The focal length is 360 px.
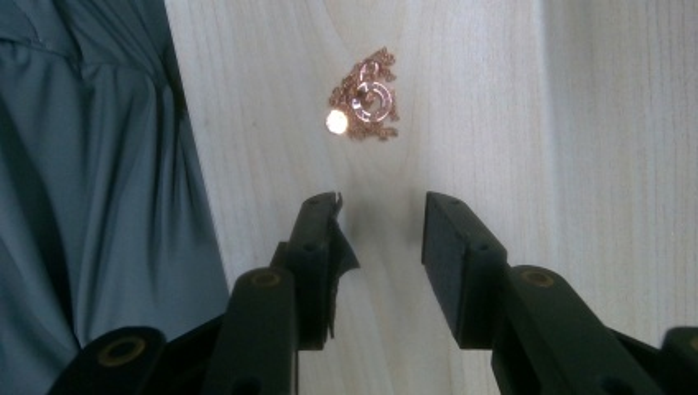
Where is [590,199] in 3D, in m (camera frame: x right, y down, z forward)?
(0.082, 0.001, 0.120)

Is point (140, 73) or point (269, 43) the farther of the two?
point (140, 73)

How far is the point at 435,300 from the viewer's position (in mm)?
129

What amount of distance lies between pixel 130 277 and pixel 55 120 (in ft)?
0.268

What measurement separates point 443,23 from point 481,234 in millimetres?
72

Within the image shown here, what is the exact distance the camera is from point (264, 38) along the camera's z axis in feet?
0.376

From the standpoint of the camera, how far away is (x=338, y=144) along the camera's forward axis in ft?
0.394

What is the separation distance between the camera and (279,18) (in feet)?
0.372

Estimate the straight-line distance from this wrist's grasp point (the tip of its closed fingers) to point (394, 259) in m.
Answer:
0.022

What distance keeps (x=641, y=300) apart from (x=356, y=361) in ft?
0.343

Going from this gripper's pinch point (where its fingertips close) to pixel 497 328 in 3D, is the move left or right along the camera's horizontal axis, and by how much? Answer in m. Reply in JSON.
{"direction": "right", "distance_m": 0.021}

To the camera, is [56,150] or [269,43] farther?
[56,150]

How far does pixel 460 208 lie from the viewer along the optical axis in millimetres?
86

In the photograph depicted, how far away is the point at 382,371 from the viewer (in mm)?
136

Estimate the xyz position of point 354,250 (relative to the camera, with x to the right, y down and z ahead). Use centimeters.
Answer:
(0.2, 1.9, 12.7)

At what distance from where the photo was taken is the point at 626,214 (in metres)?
0.121

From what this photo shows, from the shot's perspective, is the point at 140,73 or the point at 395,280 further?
the point at 140,73

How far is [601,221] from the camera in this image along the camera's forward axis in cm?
12.1

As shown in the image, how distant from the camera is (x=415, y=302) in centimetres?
13.0

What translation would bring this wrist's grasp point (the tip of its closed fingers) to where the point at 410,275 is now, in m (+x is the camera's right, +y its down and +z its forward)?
(0.013, 0.021, 0.015)

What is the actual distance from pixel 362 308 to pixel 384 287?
11 mm

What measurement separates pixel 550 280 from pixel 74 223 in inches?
8.12

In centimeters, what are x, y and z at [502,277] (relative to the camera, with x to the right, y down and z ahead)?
(3.0, 1.6, 7.0)

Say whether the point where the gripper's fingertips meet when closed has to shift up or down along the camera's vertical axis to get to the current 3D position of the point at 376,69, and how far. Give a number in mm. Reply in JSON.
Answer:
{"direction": "up", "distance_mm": 47}

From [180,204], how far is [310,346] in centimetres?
13.9
